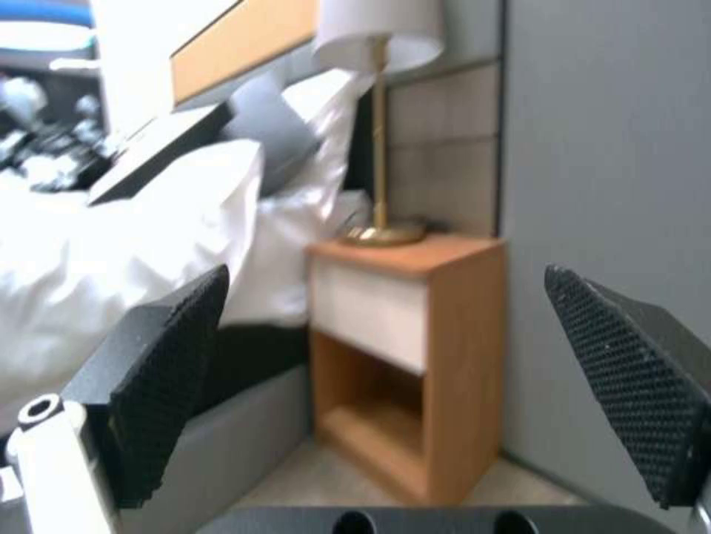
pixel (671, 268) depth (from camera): 25.5 inches.
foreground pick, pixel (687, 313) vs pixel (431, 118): Pixel (687, 313).
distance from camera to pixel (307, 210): 36.5 inches.
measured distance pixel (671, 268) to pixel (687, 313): 2.6 inches.
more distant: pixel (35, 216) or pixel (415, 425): Pixel (415, 425).
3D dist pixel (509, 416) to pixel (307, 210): 25.7 inches.
